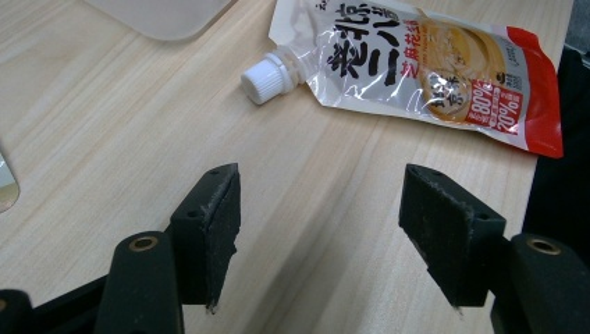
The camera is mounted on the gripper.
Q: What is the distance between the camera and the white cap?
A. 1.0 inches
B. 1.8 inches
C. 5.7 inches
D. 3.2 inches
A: C
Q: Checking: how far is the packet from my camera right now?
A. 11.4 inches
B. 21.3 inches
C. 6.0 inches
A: C
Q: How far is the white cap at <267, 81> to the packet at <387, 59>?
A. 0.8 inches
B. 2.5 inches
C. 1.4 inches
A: B
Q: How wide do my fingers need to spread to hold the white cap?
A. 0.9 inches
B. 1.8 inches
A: A
